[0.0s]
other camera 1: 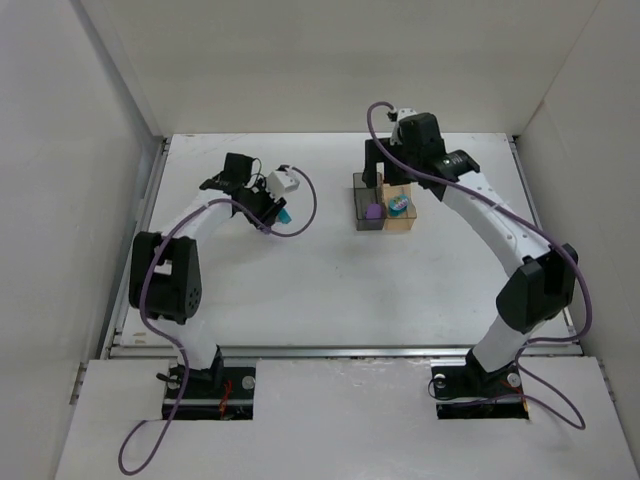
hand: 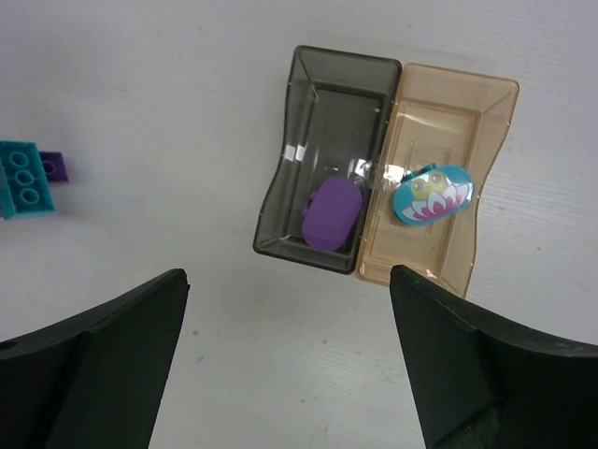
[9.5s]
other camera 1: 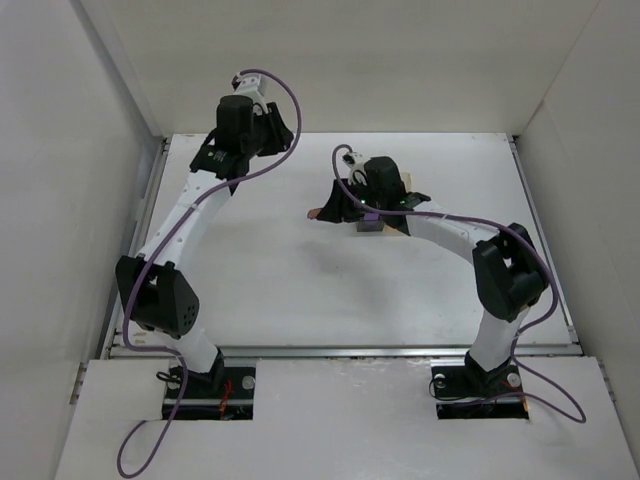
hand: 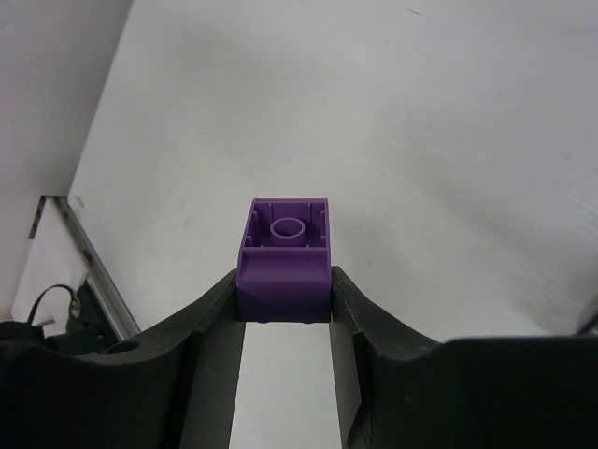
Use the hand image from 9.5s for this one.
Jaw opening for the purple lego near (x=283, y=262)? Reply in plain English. In reality, the purple lego near (x=283, y=262) is 0.033 metres wide.
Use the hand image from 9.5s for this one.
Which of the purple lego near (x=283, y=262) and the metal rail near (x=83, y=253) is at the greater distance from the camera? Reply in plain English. Of the purple lego near (x=283, y=262) and the metal rail near (x=83, y=253), the one sitting further away is the metal rail.
